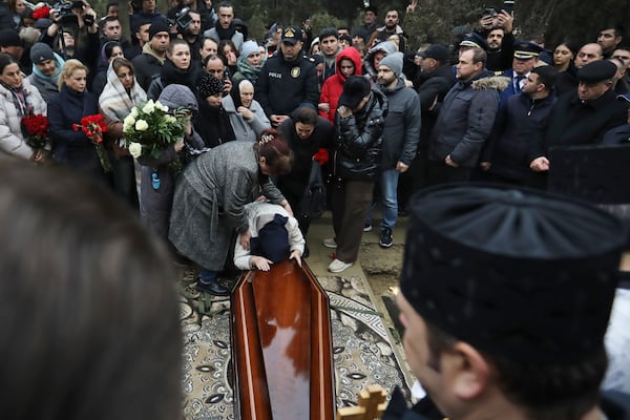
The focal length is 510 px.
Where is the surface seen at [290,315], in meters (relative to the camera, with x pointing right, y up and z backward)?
(-0.15, -0.66, -3.20)

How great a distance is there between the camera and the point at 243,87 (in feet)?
15.0

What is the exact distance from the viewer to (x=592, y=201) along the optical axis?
1.84 m

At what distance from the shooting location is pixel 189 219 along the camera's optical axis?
404 centimetres

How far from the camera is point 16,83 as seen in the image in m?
4.21

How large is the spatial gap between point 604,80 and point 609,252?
3.87 meters

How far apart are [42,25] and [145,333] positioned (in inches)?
315

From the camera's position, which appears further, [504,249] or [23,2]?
[23,2]

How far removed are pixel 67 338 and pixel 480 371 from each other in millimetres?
752

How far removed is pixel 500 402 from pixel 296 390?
1935 mm

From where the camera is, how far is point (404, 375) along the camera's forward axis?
3611mm

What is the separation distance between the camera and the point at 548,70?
4508 millimetres

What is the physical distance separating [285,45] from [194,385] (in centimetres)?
359

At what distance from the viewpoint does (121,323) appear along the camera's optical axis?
1.61ft

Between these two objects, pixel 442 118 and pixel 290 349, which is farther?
pixel 442 118

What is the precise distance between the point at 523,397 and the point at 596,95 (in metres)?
4.00

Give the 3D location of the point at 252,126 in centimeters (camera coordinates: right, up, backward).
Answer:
(-57, 76, -470)

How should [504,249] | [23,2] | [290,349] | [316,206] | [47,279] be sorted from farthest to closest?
1. [23,2]
2. [316,206]
3. [290,349]
4. [504,249]
5. [47,279]

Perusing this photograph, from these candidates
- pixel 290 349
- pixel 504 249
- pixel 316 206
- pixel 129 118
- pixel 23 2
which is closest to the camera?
pixel 504 249

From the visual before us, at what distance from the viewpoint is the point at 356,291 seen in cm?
460

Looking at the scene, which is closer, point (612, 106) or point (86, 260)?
point (86, 260)

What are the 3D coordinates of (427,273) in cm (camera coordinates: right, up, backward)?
(23, -13, -103)

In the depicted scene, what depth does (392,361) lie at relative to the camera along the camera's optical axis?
3.72 m
